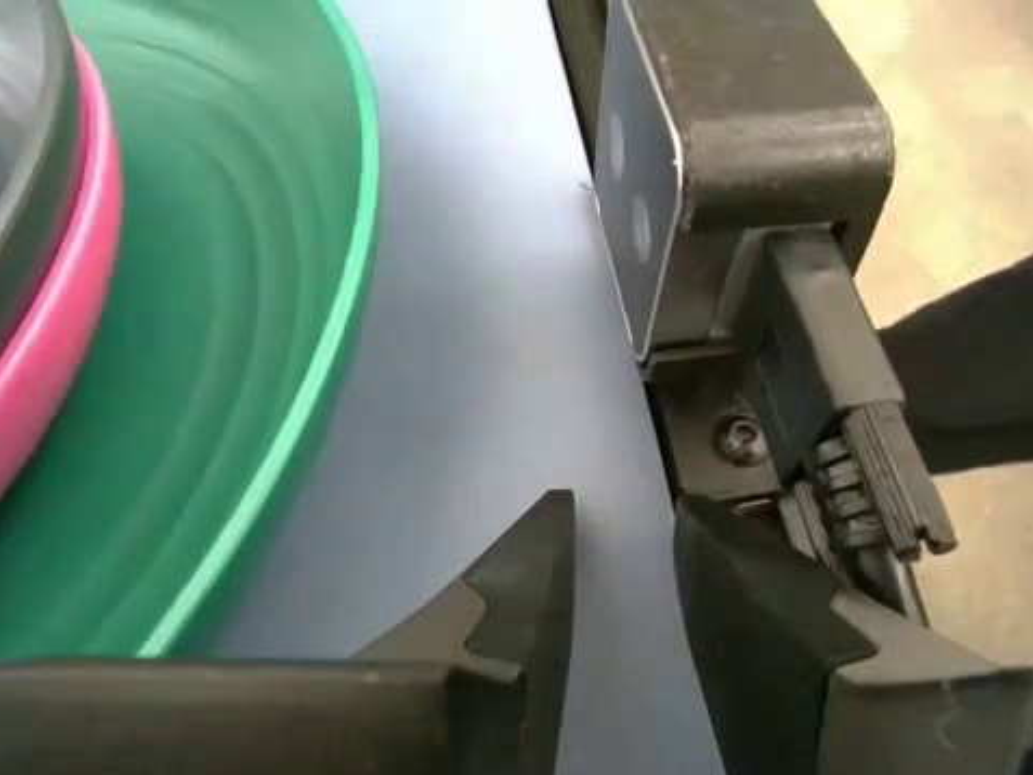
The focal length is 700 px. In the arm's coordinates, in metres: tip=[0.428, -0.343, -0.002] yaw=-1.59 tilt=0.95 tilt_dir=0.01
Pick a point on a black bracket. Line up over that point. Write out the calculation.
Black bracket: at (728, 150)
Spot straight below the gripper: (622, 533)
Offset right in the picture: about 0.011 m
Offset up in the picture: about 0.020 m
Picture right, in the arm's axes = (cos(yaw), sin(yaw)) = (cos(-1.59), sin(-1.59)) = (-0.019, -1.000)
Picture up, in the arm's axes = (-sin(yaw), cos(yaw)) = (1.000, -0.019)
Move = offset right * picture right + offset up * picture up = 0.011 * (-0.019, -1.000) + 0.020 * (1.000, -0.019) = (0.020, -0.011) m
Goal = tip + move = (0.428, -0.343) + (0.020, -0.011) = (0.448, -0.354) m
Distance to move = sqrt(0.020^2 + (-0.011)^2) = 0.023 m
Lined up before the move (within 0.02 m)? 0.023 >= 0.02, so no
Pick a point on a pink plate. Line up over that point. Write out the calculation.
Pink plate: at (20, 371)
Spot straight below the gripper: (622, 533)
Offset right in the picture: about -0.080 m
Offset up in the picture: about 0.008 m
Picture right, in the arm's axes = (cos(yaw), sin(yaw)) = (cos(-1.59), sin(-1.59)) = (-0.019, -1.000)
Picture up, in the arm's axes = (-sin(yaw), cos(yaw)) = (1.000, -0.019)
Move = offset right * picture right + offset up * picture up = -0.080 * (-0.019, -1.000) + 0.008 * (1.000, -0.019) = (0.010, 0.080) m
Goal = tip + move = (0.428, -0.343) + (0.010, 0.080) = (0.438, -0.263) m
Distance to move = sqrt(0.010^2 + 0.080^2) = 0.081 m
Lined up before the move (within 0.02 m)? 0.081 >= 0.02, so no
